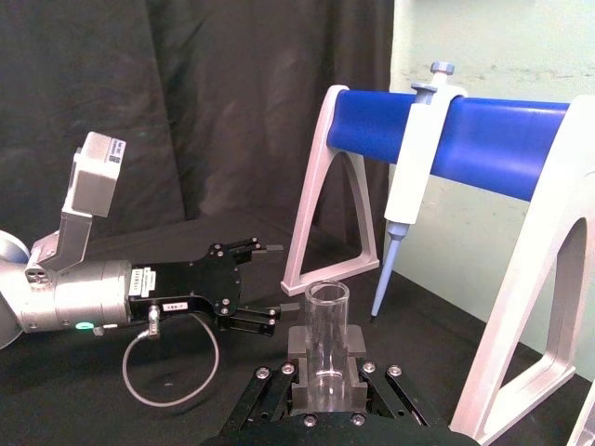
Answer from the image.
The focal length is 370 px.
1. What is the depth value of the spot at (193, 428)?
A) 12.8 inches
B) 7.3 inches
A
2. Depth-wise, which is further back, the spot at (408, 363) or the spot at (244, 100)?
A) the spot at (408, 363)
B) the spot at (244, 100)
B
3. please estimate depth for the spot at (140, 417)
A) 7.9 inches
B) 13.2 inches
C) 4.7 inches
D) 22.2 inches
B
